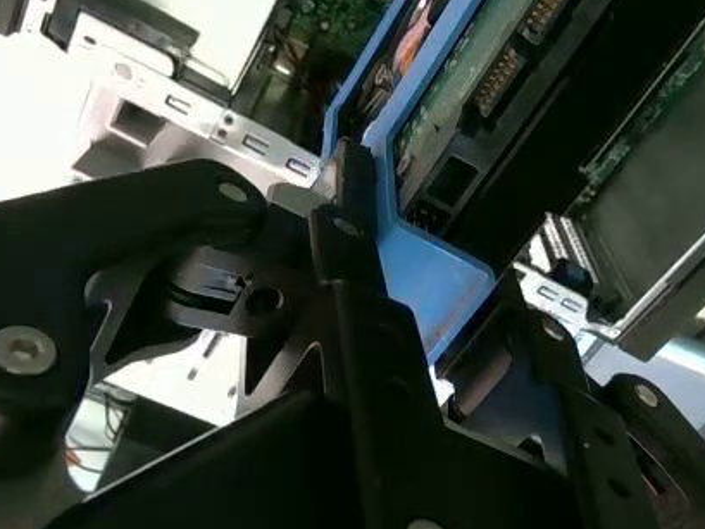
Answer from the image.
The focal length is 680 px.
(1) In terms of depth, which comes first from the camera: the spot at pixel (150, 236) or the spot at pixel (26, 342)?
Solution: The spot at pixel (26, 342)
(2) depth of the spot at pixel (254, 28) relative to the spot at pixel (392, 161), how much more
Solution: 143 mm
(3) What's the front-to-back distance from the spot at pixel (423, 371) to the spot at pixel (281, 230), relative to the camera?
Solution: 26 mm
(4) how far is the spot at pixel (254, 28) from the spot at pixel (392, 161) in real life
Solution: 172 mm
(5) So how far away from us is the spot at pixel (16, 466) in this picture?
Solution: 69 mm
(6) Measure the spot at pixel (281, 230) to the spot at pixel (423, 371), straight line.
Solution: 38 mm
